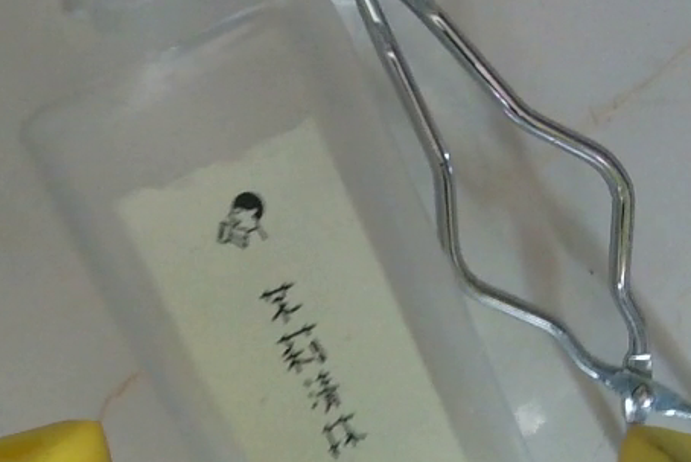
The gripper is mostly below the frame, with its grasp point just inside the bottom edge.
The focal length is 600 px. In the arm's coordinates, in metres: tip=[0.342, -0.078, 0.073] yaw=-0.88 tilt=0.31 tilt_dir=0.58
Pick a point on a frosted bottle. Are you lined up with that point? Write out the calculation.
Frosted bottle: pixel (300, 330)
Where the gripper would land: (364, 443)
Error right in the picture ≈ -0.010 m
Error up in the picture ≈ 0.020 m
Picture right, in the arm's axes = (cos(yaw), sin(yaw)) = (cos(-0.88), sin(-0.88)) = (0.637, -0.771)
Picture up, in the arm's axes = (-sin(yaw), cos(yaw)) = (0.771, 0.637)
Move = error right × picture right + error up × picture up = -0.010 × (0.637, -0.771) + 0.020 × (0.771, 0.637) = (0.009, 0.020) m
Goal = tip + move = (0.342, -0.078) + (0.009, 0.020) = (0.351, -0.058) m
Length of the move = √(0.009² + 0.020²) = 0.022 m
Lined up (within 0.02 m)? 0.022 ≥ 0.02, so no
